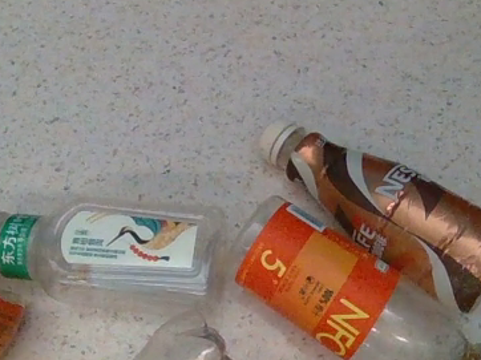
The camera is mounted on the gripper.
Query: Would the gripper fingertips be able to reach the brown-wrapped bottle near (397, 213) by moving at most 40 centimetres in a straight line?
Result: yep
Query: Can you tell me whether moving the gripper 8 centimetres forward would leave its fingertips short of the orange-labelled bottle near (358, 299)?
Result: yep
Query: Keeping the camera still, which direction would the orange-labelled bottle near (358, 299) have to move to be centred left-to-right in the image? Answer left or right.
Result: left
